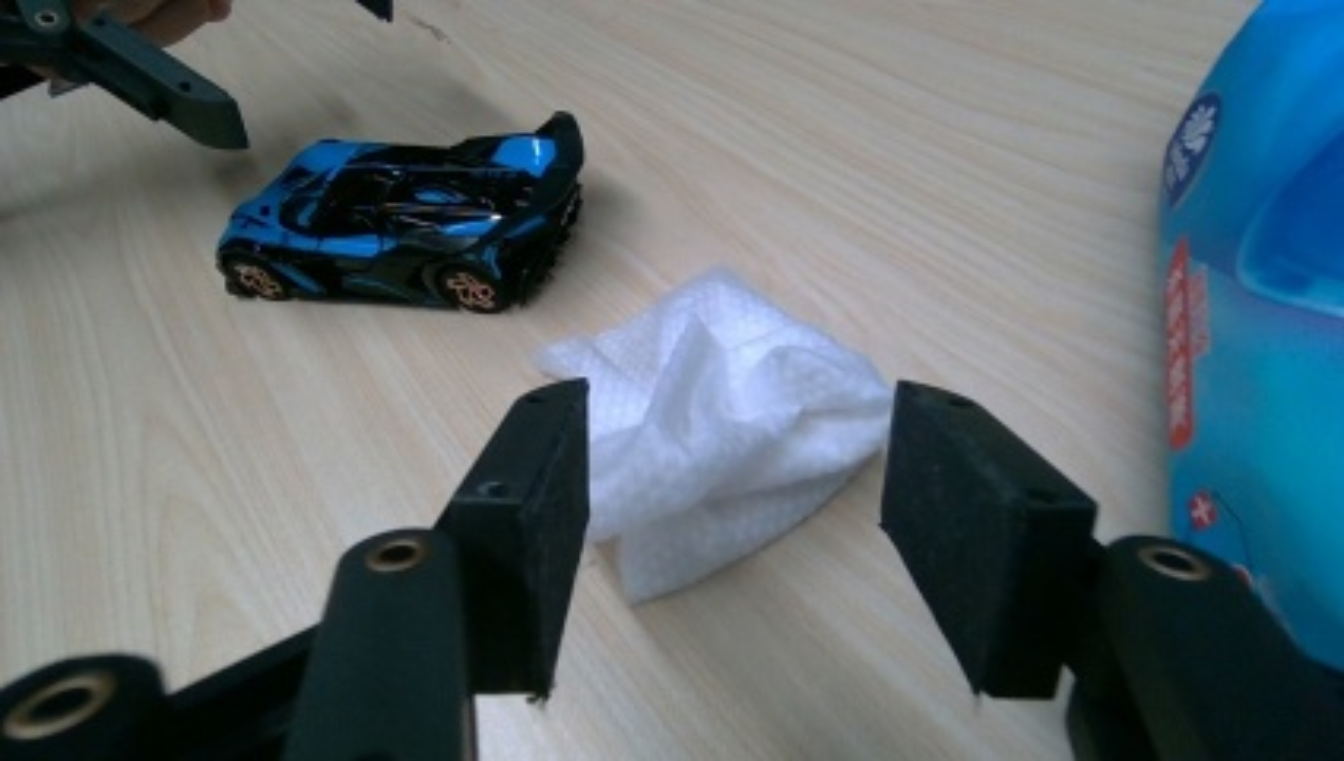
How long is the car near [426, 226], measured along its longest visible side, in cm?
The estimate for the length of the car near [426, 226] is 12.7 cm.
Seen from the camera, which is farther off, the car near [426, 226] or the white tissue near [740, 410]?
Of the pair the car near [426, 226] and the white tissue near [740, 410], the one farther out is the car.
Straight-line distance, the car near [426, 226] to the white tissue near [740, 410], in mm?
The direct distance between the car near [426, 226] and the white tissue near [740, 410] works out to 131 mm.
